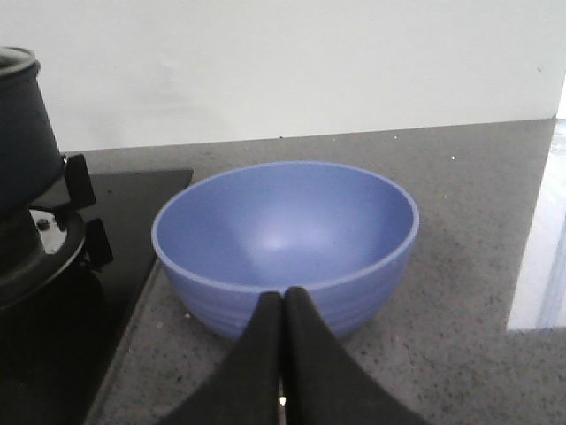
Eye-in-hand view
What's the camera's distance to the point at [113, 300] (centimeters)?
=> Along the camera's viewing axis, the point at [113, 300] is 29.4 centimeters out.
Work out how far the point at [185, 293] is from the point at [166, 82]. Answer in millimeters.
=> The distance separating the point at [185, 293] and the point at [166, 82] is roughly 400 millimeters.
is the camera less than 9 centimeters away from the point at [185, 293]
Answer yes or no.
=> no
